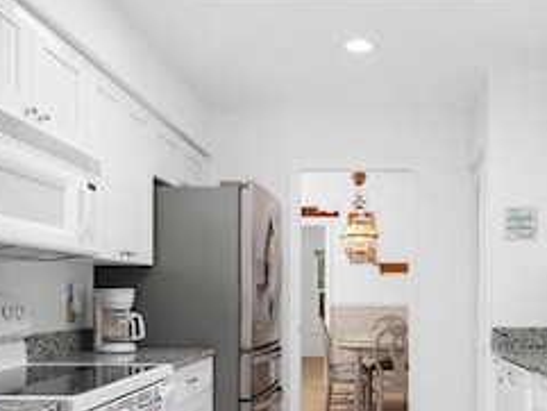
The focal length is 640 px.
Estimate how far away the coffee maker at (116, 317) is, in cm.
302.1
